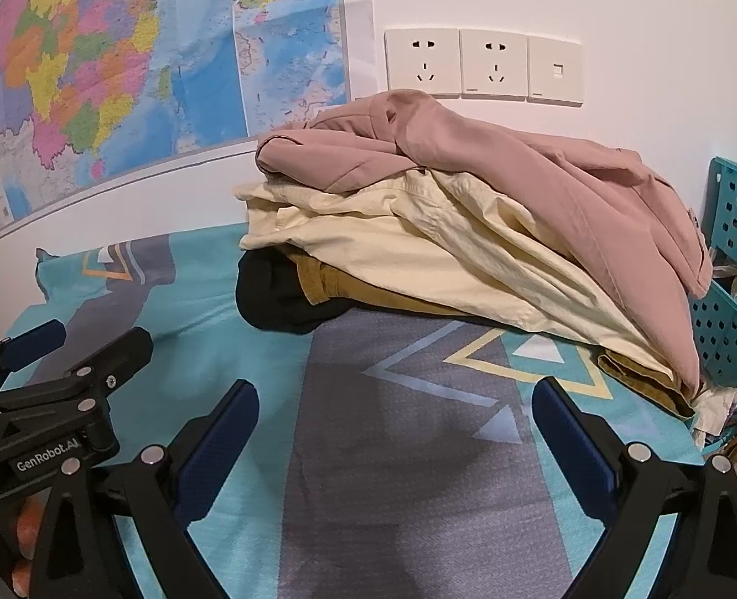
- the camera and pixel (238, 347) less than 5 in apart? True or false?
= False.
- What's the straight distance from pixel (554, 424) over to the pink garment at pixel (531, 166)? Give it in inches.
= 7.1
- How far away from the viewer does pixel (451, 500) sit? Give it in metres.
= 0.178
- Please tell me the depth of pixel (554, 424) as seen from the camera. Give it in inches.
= 3.5
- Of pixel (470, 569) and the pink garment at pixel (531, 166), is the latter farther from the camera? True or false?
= True.
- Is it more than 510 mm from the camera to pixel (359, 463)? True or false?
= False.
